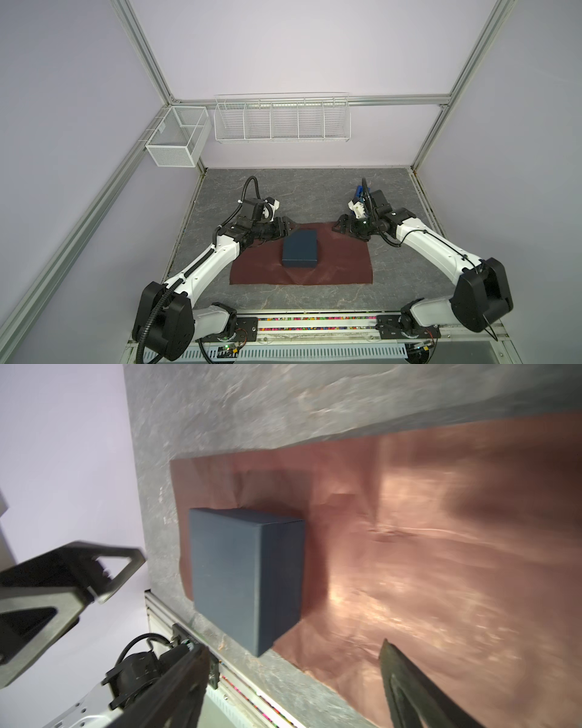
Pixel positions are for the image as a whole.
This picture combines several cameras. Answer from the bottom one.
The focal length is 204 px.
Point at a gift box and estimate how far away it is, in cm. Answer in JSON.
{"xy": [226, 578], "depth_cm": 21.7}
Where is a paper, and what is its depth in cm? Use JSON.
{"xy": [441, 569], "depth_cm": 16.5}
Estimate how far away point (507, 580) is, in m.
0.142
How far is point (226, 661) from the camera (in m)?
0.401
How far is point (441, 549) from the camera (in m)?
0.163
